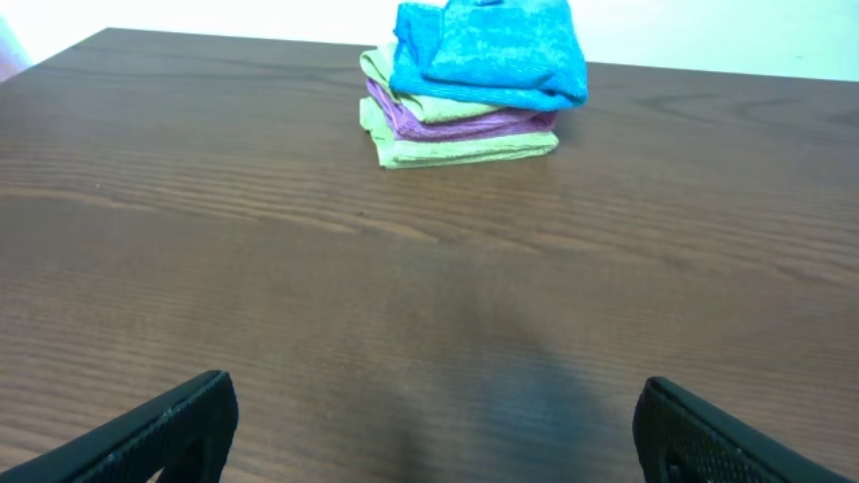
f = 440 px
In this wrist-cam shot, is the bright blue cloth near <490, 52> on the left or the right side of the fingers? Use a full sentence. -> Relative to my fingers, the bright blue cloth near <490, 52> is on my right.
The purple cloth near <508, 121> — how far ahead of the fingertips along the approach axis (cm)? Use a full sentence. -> Looking down the gripper's axis, the fingertips are behind the purple cloth near <508, 121> by 29.7 centimetres.
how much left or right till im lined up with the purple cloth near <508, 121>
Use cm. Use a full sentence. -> The left/right gap between the gripper fingers and the purple cloth near <508, 121> measures 6.2 centimetres right.
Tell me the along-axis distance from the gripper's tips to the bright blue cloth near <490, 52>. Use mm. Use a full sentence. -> In the gripper's forward direction, the gap from the tips to the bright blue cloth near <490, 52> measures 285 millimetres.
